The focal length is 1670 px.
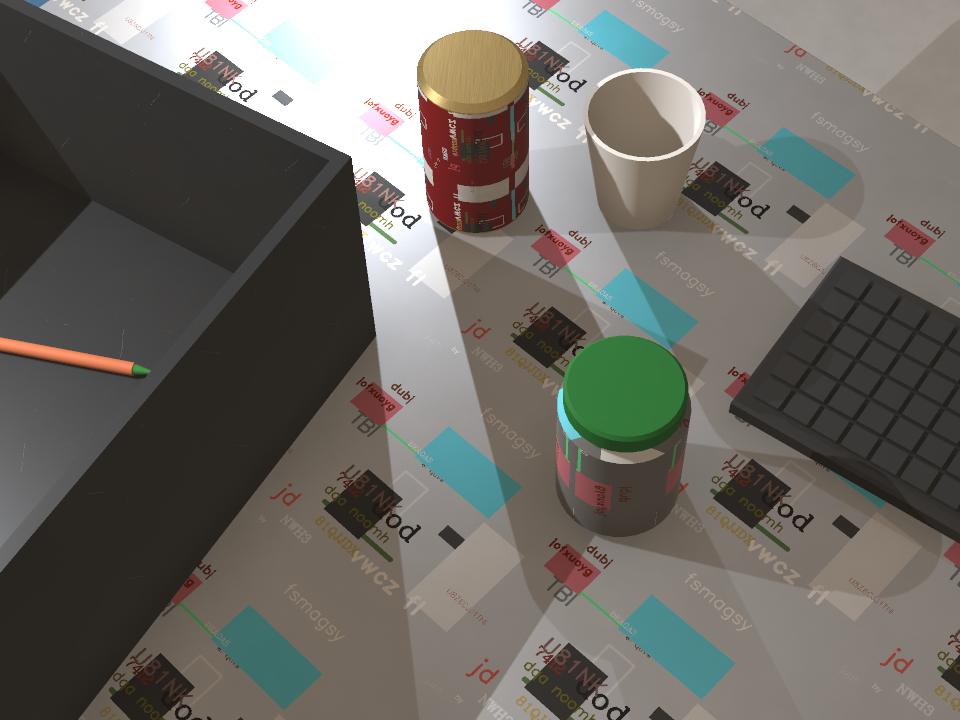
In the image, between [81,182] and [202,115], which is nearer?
[202,115]

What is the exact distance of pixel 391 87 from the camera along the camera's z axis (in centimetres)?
113.4

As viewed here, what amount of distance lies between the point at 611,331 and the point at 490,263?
9.1 cm

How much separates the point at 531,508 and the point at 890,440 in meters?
0.209

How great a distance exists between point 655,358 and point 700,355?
0.137 metres

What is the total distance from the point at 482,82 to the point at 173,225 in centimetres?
22.0

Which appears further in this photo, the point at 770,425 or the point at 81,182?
the point at 81,182

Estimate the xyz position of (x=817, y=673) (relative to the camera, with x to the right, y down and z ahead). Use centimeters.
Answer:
(18.1, 16.8, 89.8)

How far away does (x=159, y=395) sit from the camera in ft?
2.663

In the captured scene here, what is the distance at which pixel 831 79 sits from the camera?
1128 millimetres

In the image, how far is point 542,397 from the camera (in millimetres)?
997

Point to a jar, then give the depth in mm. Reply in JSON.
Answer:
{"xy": [621, 435], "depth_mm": 855}

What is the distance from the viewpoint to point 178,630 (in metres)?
0.921

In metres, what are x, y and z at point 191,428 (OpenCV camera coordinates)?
(-0.148, 0.035, 0.858)

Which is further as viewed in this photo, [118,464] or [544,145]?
[544,145]

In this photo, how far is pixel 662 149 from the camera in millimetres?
1068

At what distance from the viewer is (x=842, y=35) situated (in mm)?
2418

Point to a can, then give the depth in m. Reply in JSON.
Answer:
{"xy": [475, 130], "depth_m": 0.976}

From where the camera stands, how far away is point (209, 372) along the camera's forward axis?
0.848 meters
